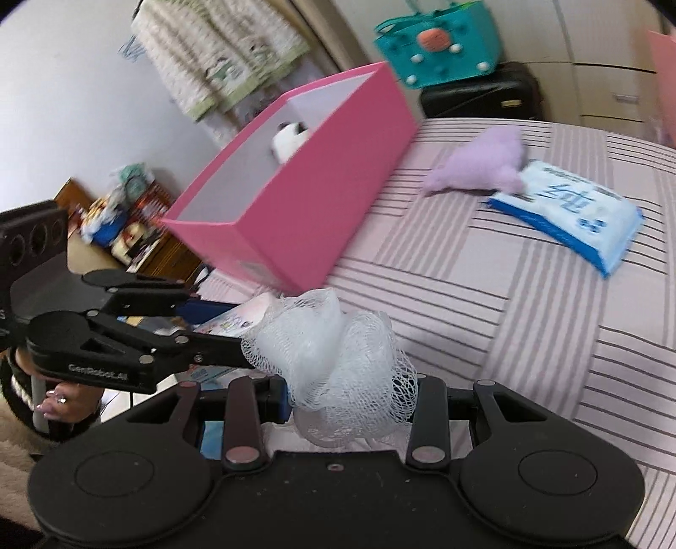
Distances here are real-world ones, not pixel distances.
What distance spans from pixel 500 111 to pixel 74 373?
3.146 ft

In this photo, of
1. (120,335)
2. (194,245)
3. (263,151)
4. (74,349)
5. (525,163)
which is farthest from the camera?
(263,151)

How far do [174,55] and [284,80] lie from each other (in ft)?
1.666

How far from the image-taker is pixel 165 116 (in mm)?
1271

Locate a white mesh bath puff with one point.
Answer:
(338, 350)

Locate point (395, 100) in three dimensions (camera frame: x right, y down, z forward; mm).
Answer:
(74, -237, 327)

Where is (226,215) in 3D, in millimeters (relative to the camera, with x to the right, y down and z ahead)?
(-154, -111, 418)

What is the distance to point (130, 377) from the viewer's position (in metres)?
0.122

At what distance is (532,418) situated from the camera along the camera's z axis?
66mm

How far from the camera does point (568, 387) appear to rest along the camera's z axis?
0.470 feet

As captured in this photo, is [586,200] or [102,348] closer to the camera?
[102,348]

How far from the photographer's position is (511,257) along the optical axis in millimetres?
212

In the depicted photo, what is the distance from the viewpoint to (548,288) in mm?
184

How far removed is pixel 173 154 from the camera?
54.56 inches

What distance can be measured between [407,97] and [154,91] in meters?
1.245

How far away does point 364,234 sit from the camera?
31.0cm

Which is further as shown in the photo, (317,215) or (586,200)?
(317,215)

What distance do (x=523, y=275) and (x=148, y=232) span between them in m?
1.475
